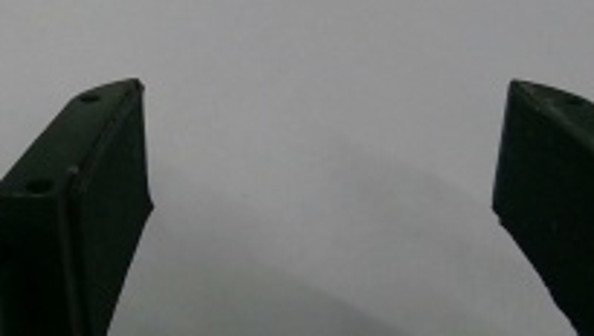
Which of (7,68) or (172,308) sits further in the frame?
(7,68)

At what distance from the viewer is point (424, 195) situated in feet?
0.469

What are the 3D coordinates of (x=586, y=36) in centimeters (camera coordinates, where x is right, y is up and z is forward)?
(8.7, 4.0, 19.0)

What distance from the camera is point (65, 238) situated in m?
0.066

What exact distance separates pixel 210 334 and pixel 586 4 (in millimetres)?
159

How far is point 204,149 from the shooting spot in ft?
0.454

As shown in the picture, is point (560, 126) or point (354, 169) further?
point (354, 169)

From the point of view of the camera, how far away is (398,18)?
0.582ft

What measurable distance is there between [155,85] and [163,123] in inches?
0.45

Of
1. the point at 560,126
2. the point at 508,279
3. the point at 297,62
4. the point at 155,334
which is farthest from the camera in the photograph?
the point at 297,62

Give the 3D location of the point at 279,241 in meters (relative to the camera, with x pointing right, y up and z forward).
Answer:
(-0.004, -0.015, 0.129)

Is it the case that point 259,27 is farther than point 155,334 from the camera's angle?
Yes

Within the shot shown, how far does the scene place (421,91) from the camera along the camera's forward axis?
0.532 feet

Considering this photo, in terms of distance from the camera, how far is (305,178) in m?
0.139

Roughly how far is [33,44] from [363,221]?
8.7 centimetres

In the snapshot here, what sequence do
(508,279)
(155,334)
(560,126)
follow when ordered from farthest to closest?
(508,279)
(155,334)
(560,126)

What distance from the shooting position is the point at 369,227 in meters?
0.135

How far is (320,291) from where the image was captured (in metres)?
0.125

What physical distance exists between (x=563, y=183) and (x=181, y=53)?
98 millimetres

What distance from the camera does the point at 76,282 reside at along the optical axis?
69 mm

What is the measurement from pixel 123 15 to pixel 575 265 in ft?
0.393

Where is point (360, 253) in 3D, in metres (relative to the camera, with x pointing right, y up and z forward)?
(0.013, -0.017, 0.131)

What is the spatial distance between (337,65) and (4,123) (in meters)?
0.081
